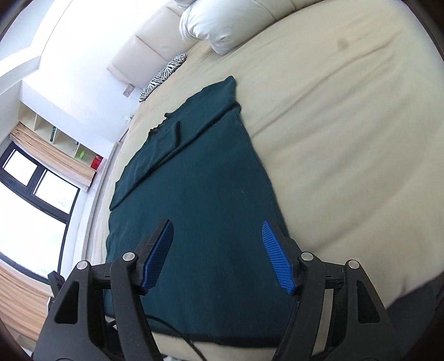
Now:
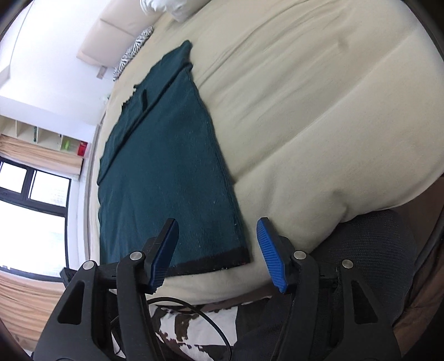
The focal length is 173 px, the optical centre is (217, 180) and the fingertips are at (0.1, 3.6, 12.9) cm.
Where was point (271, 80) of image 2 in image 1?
[344, 150]
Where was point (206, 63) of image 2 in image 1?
[261, 109]
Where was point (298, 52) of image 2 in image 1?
[369, 120]
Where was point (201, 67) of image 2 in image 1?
[253, 112]
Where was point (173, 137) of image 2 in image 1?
[217, 191]
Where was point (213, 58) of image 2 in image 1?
[270, 105]
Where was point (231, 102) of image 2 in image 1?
[297, 166]
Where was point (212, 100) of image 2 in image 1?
[271, 157]
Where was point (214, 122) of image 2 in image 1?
[275, 185]
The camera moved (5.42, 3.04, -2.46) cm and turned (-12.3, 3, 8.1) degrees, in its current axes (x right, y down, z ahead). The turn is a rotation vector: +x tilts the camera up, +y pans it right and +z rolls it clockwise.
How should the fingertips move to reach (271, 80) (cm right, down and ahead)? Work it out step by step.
In image 1: (344, 150)
Lens distortion: too large to triangulate
Estimated depth ≈ 15.5 cm
Right of the camera ≈ 5.7 cm
Down from the camera ≈ -10.6 cm
Offset = (right, down, depth) - fingertips = (5.7, -10.6, 15.5) - (0.1, 3.6, 12.9) = (5.6, -14.2, 2.6) cm
Would closing now pinch that exact spot? no
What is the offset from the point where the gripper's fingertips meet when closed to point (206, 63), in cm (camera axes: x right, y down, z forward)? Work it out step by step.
In image 1: (261, 109)
Lens distortion: too large to triangulate
Estimated depth ≈ 24.5 cm
Right of the camera ≈ -1.8 cm
Down from the camera ≈ -19.9 cm
Offset = (right, down, depth) - fingertips = (-1.8, -19.9, 24.5) - (0.1, 3.6, 12.9) = (-1.9, -23.5, 11.6) cm
Would closing now pinch that exact spot? no
